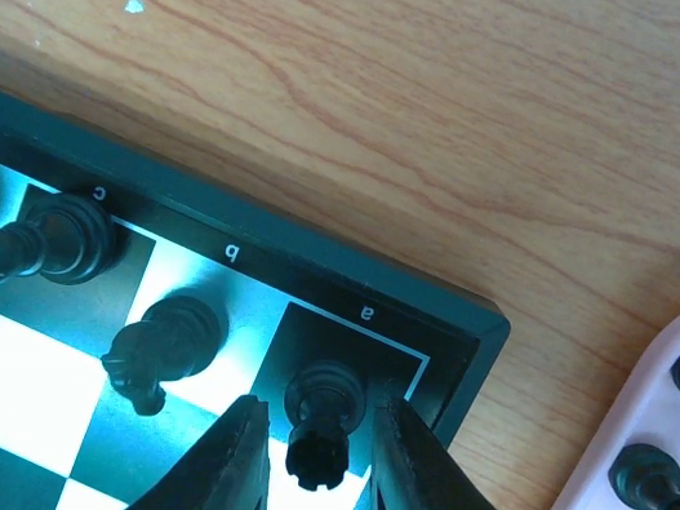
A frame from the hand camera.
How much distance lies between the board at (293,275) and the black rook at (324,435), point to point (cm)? 3.5
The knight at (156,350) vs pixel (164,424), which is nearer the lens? knight at (156,350)
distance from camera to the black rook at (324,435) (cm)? 8.6
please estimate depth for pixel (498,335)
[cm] 10.9
